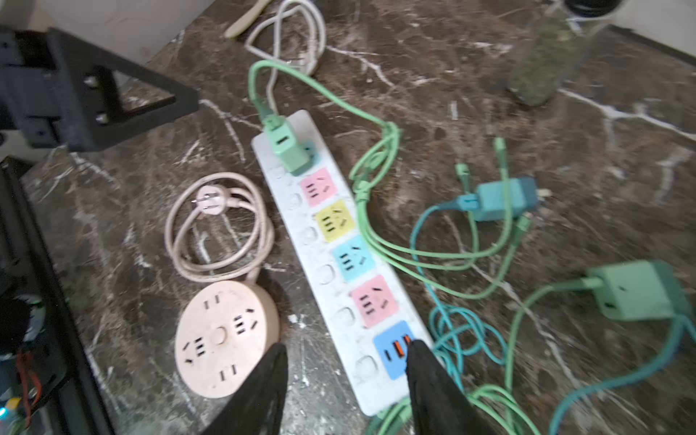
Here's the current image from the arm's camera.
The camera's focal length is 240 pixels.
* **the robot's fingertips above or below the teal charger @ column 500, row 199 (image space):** below
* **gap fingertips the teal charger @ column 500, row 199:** 20 centimetres
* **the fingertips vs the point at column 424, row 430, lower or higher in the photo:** higher
